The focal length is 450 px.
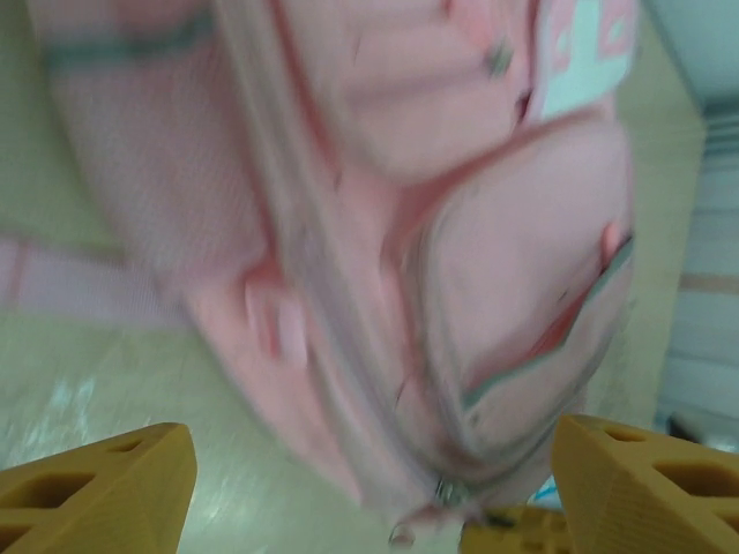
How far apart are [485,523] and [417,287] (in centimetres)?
11.8

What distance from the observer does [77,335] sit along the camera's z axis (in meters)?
0.180

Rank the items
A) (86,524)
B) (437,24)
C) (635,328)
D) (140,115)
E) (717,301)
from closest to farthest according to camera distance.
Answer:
(86,524) → (140,115) → (437,24) → (635,328) → (717,301)

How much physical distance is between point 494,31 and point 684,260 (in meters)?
0.696

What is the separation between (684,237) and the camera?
2.174 ft

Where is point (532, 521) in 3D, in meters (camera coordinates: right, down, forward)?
(0.080, 0.118, 0.213)

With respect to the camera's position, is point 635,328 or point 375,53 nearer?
point 375,53

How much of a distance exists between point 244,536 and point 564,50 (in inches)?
12.29

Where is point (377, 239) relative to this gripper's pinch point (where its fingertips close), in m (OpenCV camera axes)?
(0.004, -0.049, 0.097)

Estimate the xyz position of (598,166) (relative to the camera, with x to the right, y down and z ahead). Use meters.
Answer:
(0.143, -0.066, 0.273)

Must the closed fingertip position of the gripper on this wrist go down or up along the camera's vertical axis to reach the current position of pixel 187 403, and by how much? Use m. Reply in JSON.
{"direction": "down", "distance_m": 0.027}

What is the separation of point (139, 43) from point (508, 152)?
0.165 metres

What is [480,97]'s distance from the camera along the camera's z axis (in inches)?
8.16

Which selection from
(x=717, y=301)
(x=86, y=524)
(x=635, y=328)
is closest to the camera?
(x=86, y=524)

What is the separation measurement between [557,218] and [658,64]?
0.451 metres

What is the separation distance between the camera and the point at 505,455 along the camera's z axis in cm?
24.0

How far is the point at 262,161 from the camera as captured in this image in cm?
15.9

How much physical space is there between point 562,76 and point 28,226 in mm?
268

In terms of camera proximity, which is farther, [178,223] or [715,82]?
[715,82]

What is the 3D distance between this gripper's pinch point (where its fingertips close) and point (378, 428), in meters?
0.112

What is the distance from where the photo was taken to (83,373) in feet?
0.600

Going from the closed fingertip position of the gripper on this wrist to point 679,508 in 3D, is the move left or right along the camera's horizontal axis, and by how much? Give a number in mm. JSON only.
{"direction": "right", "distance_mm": 41}

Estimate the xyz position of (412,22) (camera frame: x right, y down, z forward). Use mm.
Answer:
(20, -104, 185)

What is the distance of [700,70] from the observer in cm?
68.9

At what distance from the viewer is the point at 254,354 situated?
0.669 ft

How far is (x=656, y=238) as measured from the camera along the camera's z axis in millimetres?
590

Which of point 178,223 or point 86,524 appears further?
point 178,223
